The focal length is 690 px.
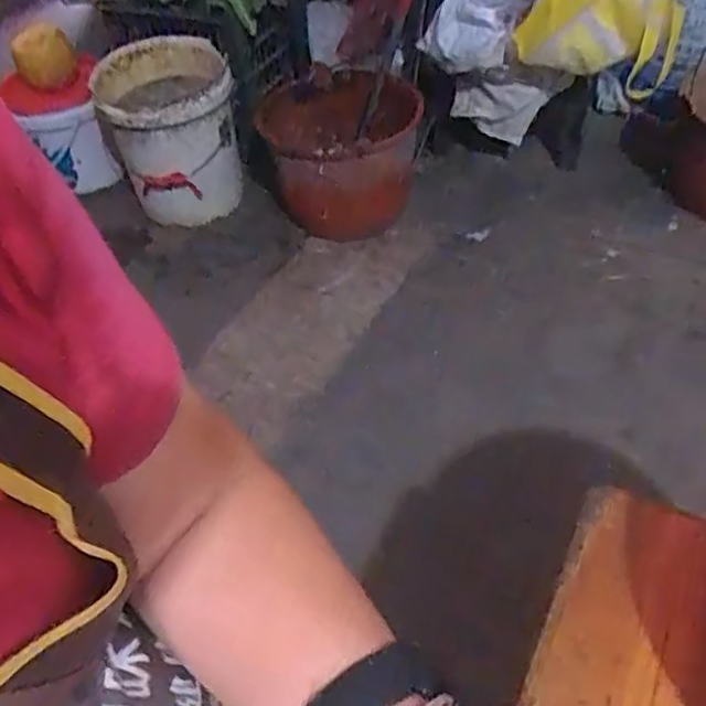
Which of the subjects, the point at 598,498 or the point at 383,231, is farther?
the point at 383,231

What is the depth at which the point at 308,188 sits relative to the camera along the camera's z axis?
1.451 metres

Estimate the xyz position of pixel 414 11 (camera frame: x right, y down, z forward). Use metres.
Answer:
(0.119, -0.663, 1.347)

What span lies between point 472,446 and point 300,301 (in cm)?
42.8

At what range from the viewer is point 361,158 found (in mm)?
1325

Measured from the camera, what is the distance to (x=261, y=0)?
1.402 metres

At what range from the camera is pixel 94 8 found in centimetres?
144.4

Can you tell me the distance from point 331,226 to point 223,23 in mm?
467

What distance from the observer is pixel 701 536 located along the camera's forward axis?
1.506 ft

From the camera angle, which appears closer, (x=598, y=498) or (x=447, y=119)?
(x=598, y=498)

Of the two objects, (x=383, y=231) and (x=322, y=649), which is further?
(x=383, y=231)

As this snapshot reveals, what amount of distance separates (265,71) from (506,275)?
660 mm

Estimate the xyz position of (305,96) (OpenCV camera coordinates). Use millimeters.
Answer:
(-101, -538, 1456)

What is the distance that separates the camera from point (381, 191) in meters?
1.357

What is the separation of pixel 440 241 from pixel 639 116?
64.5cm

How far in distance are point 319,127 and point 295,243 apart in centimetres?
25.0

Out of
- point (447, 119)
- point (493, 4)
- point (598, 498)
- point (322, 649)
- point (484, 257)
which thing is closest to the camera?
point (322, 649)

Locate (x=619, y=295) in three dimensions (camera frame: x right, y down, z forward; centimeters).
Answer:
(50.6, -11.0, 131.7)

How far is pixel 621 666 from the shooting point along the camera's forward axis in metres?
0.412

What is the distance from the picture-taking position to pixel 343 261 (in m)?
1.438

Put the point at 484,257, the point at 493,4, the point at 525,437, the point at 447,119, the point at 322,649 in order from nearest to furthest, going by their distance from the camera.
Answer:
1. the point at 322,649
2. the point at 525,437
3. the point at 493,4
4. the point at 484,257
5. the point at 447,119

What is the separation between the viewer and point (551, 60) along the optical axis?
1.302 meters

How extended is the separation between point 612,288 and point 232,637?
3.874ft
